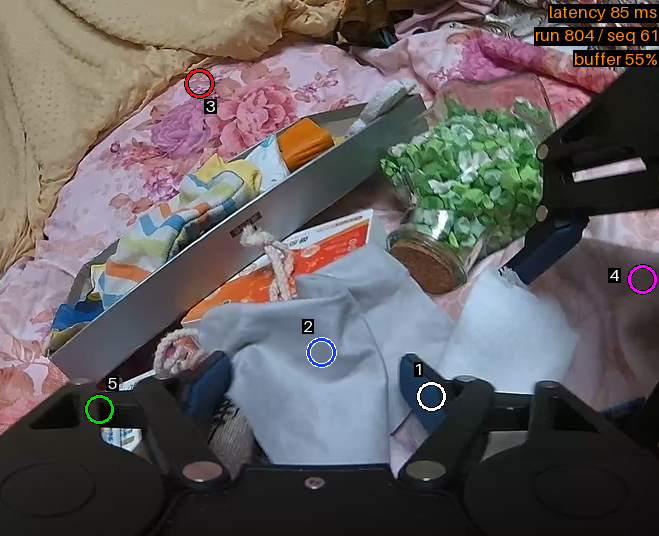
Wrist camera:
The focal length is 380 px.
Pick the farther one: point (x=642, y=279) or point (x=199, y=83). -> Point (x=199, y=83) is deeper.
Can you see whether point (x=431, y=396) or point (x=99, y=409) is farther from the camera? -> Farther: point (x=431, y=396)
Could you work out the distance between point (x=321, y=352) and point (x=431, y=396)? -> Best guess: 2.0 inches.
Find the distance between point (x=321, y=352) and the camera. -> I'd estimate 5.6 inches.
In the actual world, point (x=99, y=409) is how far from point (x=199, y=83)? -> Close to 25.4 inches.
